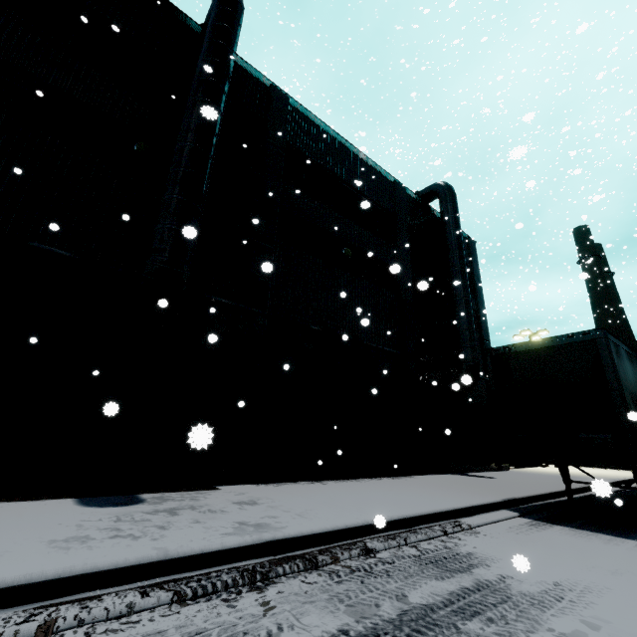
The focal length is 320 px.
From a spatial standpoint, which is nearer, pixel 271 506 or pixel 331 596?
pixel 331 596

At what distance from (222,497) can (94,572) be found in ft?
12.8

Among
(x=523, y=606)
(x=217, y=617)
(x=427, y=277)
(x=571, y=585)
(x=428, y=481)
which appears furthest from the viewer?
(x=427, y=277)

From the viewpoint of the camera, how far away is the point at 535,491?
31.1 feet

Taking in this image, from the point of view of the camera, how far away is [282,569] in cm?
366

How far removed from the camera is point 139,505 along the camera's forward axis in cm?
559

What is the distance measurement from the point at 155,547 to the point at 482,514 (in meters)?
6.78

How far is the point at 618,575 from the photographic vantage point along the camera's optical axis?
4090mm

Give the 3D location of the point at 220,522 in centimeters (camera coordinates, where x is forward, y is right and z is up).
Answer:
(469, -144, -300)

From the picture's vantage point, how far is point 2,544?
3445 mm

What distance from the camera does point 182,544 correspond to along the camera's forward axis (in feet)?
11.6

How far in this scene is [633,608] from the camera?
3264 millimetres

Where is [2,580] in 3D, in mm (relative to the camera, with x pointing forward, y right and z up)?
(2602, -2581, -2142)

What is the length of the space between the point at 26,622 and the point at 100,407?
17.5 ft

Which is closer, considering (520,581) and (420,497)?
(520,581)

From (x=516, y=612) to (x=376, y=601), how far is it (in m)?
1.33

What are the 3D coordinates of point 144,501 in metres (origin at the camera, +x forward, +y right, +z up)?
(5.91, -3.23, -3.39)

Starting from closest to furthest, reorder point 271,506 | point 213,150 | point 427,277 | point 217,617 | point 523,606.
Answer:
point 217,617, point 523,606, point 271,506, point 213,150, point 427,277

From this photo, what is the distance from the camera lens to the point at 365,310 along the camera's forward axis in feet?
44.8

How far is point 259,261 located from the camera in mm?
10531

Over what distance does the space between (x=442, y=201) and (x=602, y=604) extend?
18317 mm

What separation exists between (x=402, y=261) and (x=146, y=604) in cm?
1546
